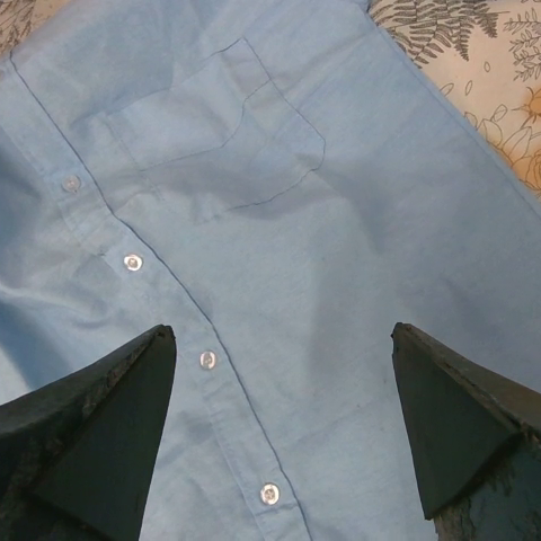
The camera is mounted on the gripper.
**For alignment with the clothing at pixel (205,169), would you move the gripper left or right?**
Pretty sure it's left.

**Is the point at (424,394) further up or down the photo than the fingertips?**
In the photo, the point at (424,394) appears further down.

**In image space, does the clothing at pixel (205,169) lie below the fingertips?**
No.

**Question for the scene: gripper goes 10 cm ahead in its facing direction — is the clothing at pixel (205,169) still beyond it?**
yes

